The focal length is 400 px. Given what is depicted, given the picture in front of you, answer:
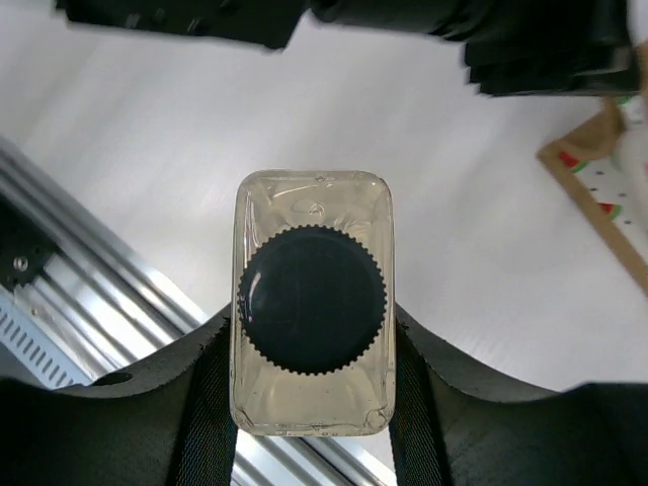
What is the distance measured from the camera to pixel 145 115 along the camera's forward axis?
0.420m

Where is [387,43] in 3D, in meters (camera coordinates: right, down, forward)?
(0.062, -0.199, 0.385)

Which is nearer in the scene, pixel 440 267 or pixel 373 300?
pixel 373 300

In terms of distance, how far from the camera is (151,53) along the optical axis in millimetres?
426

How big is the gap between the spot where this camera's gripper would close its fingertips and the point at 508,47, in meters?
0.159

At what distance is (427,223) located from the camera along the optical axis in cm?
36.3

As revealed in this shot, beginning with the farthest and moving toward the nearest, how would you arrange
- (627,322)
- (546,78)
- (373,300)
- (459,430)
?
1. (627,322)
2. (546,78)
3. (373,300)
4. (459,430)

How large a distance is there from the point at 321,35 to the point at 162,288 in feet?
0.984

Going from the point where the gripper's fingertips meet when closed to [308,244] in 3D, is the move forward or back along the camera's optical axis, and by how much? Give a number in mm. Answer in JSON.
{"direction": "back", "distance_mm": 39}

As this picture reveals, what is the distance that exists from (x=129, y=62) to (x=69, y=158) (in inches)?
4.88

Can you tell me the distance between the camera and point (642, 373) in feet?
1.064

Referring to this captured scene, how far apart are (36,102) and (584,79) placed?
0.524 meters

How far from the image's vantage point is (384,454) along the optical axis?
1.148ft

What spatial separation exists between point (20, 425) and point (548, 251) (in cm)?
38.1

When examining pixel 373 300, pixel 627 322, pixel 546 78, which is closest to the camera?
pixel 373 300

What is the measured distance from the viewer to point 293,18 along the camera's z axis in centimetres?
14.4

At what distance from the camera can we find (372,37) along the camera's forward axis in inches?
15.26

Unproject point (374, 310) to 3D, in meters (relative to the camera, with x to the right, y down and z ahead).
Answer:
(0.014, 0.017, 0.108)

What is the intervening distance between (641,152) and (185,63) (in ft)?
1.362

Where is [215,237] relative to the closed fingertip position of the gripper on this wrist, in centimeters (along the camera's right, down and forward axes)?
(-10.4, -2.9, 24.5)

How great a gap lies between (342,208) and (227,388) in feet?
0.190

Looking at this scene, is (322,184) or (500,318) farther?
(500,318)

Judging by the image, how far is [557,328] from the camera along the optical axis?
0.338 m

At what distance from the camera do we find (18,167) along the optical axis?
0.439 meters

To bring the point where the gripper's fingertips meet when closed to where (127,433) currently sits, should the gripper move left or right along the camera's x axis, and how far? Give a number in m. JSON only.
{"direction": "left", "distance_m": 0.022}

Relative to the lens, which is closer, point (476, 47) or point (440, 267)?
point (476, 47)

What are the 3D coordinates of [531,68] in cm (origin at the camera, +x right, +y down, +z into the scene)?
(10.1, -8.7, 19.1)
